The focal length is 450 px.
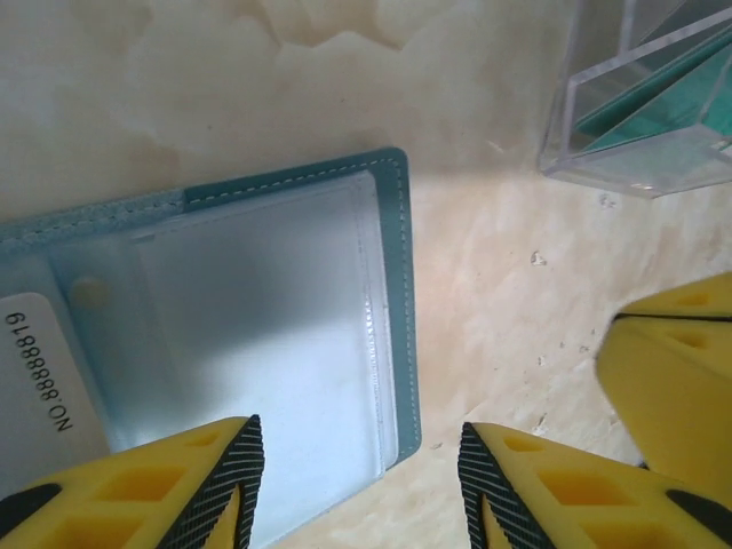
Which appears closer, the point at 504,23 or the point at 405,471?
the point at 504,23

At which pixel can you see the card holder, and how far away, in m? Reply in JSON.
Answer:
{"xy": [286, 309], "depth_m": 0.108}

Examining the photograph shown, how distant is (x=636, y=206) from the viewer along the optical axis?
0.223 m

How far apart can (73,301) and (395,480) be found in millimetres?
130

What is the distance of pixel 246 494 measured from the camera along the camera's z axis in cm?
8.4

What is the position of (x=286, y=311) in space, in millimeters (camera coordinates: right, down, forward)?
(-17, 8, 108)

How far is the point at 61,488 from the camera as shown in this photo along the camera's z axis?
0.063 meters

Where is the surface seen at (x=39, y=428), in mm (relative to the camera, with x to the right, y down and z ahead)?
(-59, 28, 83)

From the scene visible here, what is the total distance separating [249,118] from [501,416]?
0.167 m

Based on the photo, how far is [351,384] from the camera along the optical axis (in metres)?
0.126

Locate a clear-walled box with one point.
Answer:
(572,126)

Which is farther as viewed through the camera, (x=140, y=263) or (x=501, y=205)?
(x=501, y=205)

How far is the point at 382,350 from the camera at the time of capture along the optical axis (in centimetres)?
13.1

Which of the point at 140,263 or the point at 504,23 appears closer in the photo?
the point at 140,263

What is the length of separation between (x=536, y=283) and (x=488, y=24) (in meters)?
0.101

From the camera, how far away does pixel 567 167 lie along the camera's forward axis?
0.167 meters

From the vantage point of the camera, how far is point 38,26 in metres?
0.074

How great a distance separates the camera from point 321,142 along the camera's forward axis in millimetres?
111

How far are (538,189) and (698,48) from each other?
0.198 feet
